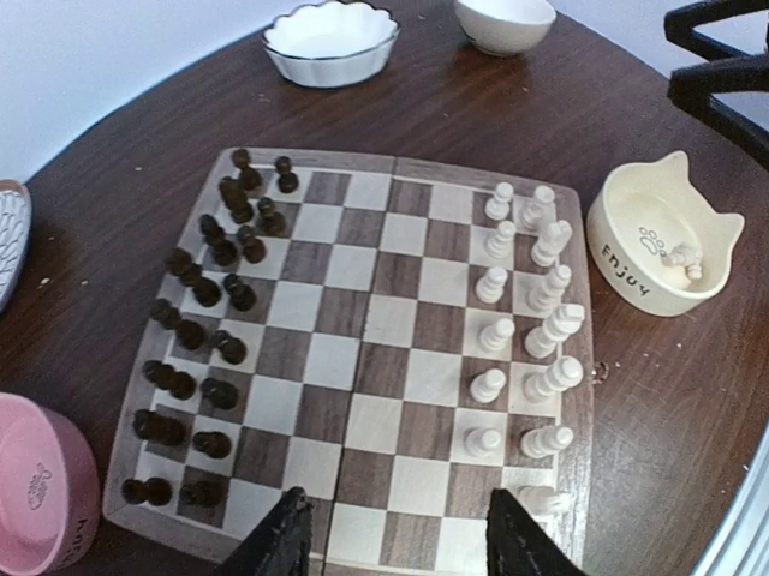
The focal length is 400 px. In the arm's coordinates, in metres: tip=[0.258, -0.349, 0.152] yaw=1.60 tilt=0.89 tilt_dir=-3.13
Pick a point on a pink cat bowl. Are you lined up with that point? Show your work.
Pink cat bowl: at (57, 456)
Where the gripper would land if it went straight down: (394, 499)
Error right in the picture ~ -0.209 m
Error up in the picture ~ -0.004 m
Picture right, in the arm's axes = (cos(yaw), sin(yaw)) = (cos(1.60), sin(1.60)) = (-0.029, 1.000)
Picture up, in the arm's axes = (-sin(yaw), cos(yaw)) = (-1.000, -0.029)
Move = error right * picture right + error up * picture up = -0.209 * (-0.029, 1.000) + (-0.004) * (-1.000, -0.029) = (0.010, -0.209) m
New position = tip + move = (0.258, -0.349) + (0.010, -0.209) = (0.268, -0.558) m
Length of the move = sqrt(0.010**2 + (-0.209)**2) = 0.209 m
Lined up (within 0.02 m)? 0.209 >= 0.02, so no
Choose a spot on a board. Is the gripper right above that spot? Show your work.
Board: at (353, 413)
Where the gripper would land if it went straight down: (394, 499)
Error right in the picture ~ -0.023 m
Error up in the picture ~ 0.047 m
Picture right, in the arm's axes = (cos(yaw), sin(yaw)) = (cos(1.60), sin(1.60)) = (-0.029, 1.000)
Picture up, in the arm's axes = (-sin(yaw), cos(yaw)) = (-1.000, -0.029)
Move = error right * picture right + error up * picture up = -0.023 * (-0.029, 1.000) + 0.047 * (-1.000, -0.029) = (-0.046, -0.024) m
New position = tip + move = (0.258, -0.349) + (-0.046, -0.024) = (0.212, -0.373) m
Length of the move = sqrt((-0.046)**2 + (-0.024)**2) = 0.052 m
Lined up (within 0.02 m)? 0.052 >= 0.02, so no
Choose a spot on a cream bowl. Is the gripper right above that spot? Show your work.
Cream bowl: at (502, 27)
Where the gripper would land if it went straight down: (394, 499)
Error right in the picture ~ 0.106 m
Error up in the picture ~ 0.414 m
Picture right, in the arm's axes = (cos(yaw), sin(yaw)) = (cos(1.60), sin(1.60)) = (-0.029, 1.000)
Picture up, in the arm's axes = (-sin(yaw), cos(yaw)) = (-1.000, -0.029)
Move = error right * picture right + error up * picture up = 0.106 * (-0.029, 1.000) + 0.414 * (-1.000, -0.029) = (-0.417, 0.094) m
New position = tip + move = (0.258, -0.349) + (-0.417, 0.094) = (-0.159, -0.255) m
Length of the move = sqrt((-0.417)**2 + 0.094**2) = 0.427 m
Lined up (within 0.02 m)? 0.427 >= 0.02, so no
